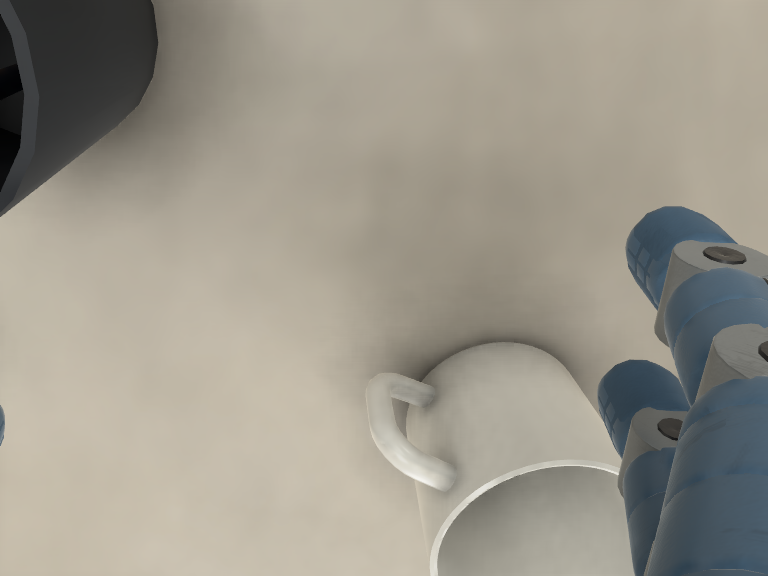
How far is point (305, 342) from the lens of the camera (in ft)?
1.019

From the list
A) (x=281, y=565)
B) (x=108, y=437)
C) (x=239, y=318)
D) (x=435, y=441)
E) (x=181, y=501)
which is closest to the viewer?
(x=435, y=441)

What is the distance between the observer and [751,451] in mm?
62

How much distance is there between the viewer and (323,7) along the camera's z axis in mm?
246

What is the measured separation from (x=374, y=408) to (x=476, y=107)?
0.132 meters

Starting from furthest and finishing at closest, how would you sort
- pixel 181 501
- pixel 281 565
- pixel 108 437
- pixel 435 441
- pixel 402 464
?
1. pixel 281 565
2. pixel 181 501
3. pixel 108 437
4. pixel 435 441
5. pixel 402 464

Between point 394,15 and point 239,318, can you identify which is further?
point 239,318

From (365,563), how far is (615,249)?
0.232 meters

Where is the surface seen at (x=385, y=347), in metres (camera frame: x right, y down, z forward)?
(0.001, 0.029, 0.316)

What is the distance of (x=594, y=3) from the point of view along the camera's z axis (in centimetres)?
25.6

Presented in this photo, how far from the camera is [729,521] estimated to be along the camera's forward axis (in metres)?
0.055

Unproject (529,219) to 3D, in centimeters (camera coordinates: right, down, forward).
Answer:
(6.7, -3.1, 29.4)

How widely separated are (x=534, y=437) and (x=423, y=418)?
6.6 centimetres

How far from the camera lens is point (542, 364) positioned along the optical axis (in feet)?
0.997

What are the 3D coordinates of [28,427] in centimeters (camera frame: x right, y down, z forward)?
(-17.5, 6.9, 31.6)

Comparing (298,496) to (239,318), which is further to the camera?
(298,496)

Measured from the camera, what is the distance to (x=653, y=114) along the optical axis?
10.95 inches

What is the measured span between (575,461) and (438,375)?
3.52 inches

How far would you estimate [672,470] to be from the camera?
2.78 inches

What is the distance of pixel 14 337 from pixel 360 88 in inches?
7.63

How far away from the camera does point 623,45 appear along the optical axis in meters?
0.264

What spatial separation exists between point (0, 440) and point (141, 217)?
0.157 meters

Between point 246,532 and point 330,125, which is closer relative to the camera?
point 330,125
